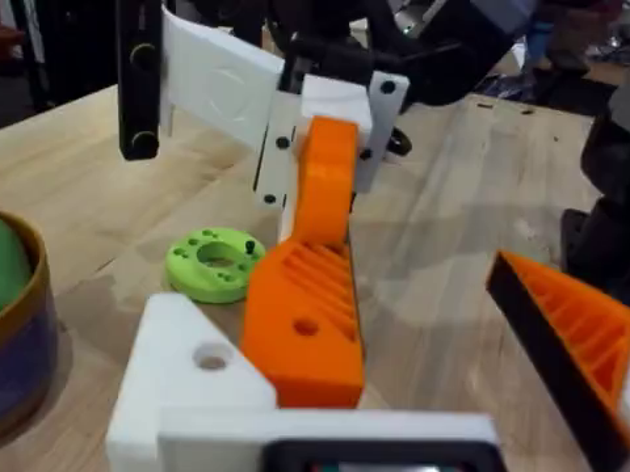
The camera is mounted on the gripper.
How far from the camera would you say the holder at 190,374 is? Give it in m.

Roughly 0.119 m.

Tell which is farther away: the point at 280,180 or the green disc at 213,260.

The green disc at 213,260 is farther.

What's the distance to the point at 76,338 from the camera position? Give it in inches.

Somewhere near 13.7 in.

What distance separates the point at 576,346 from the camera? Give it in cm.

About 17.4 cm.

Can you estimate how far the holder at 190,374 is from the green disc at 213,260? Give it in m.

Somewhere around 0.322 m.

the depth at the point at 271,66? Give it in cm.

That's 27.6 cm.

